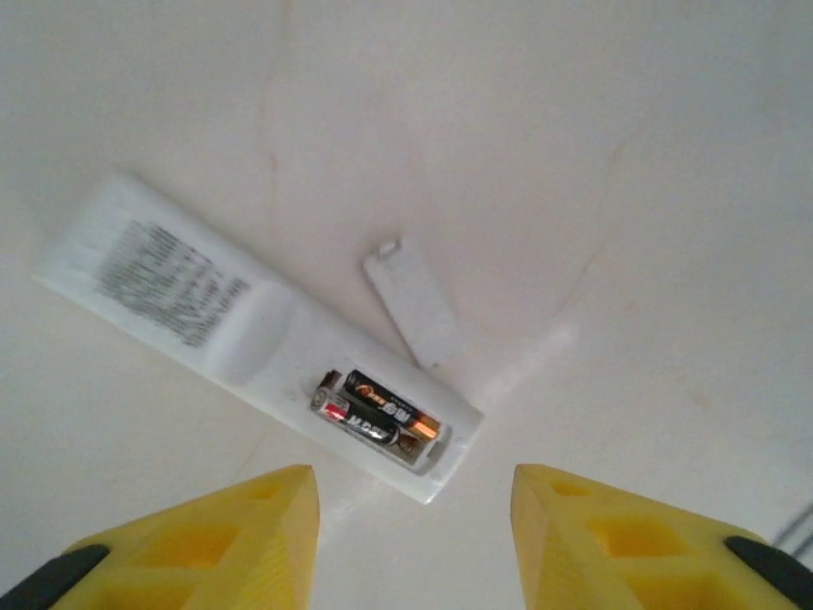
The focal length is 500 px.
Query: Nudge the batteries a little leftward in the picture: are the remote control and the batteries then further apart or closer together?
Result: closer together
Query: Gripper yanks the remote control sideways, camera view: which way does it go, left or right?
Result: right
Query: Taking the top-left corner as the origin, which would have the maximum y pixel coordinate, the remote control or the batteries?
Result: the batteries
